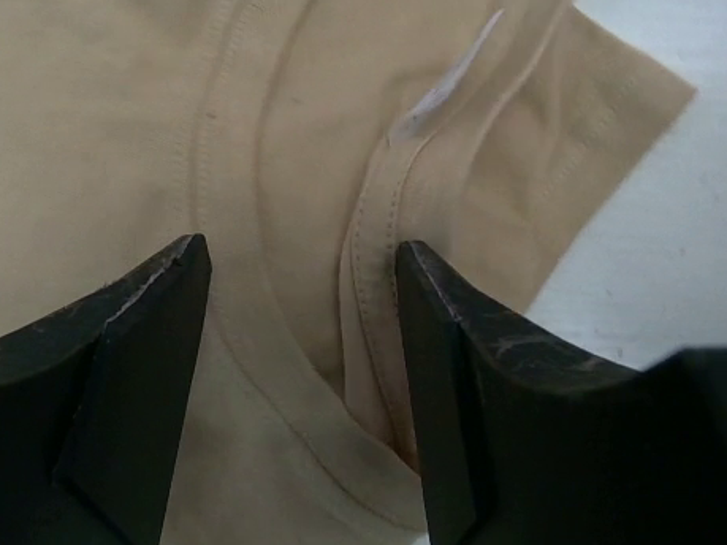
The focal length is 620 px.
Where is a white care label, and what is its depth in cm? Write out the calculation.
Pixel: (414, 121)
Endpoints: (394, 143), (491, 32)
Size in the image = sqrt((491 - 394)^2 + (143 - 32)^2) = 147 px
Actual size: about 4.3 cm
Depth = focal length * actual size / size in the image = 620 * 4.3 / 147 = 18.1 cm
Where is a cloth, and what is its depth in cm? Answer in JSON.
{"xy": [146, 19], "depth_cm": 18.3}
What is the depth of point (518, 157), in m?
0.174
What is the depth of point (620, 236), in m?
0.187
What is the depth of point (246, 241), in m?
0.167
